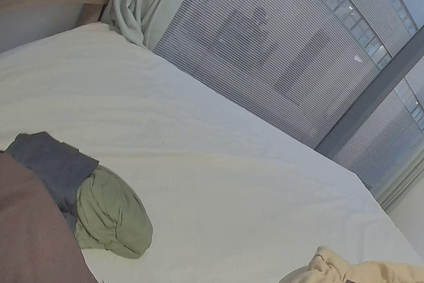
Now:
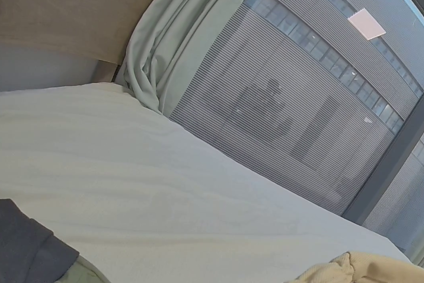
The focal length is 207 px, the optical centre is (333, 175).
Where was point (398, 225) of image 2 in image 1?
[369, 162]
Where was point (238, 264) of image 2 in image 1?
[215, 173]
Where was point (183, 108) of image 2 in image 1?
[166, 39]
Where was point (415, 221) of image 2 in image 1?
[387, 160]
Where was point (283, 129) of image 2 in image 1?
[265, 60]
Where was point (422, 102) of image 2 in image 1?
[409, 46]
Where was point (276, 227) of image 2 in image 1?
[250, 148]
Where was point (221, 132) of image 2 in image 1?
[204, 62]
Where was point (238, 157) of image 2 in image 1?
[221, 86]
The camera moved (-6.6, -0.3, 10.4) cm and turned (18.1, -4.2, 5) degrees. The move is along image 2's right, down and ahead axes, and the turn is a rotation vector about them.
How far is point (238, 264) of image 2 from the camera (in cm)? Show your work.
In image 1: (215, 173)
Lens distortion: too large to triangulate
Depth ~ 34.3 cm
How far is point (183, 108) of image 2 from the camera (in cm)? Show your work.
In image 1: (166, 39)
Lens distortion: too large to triangulate
Depth ~ 87.4 cm
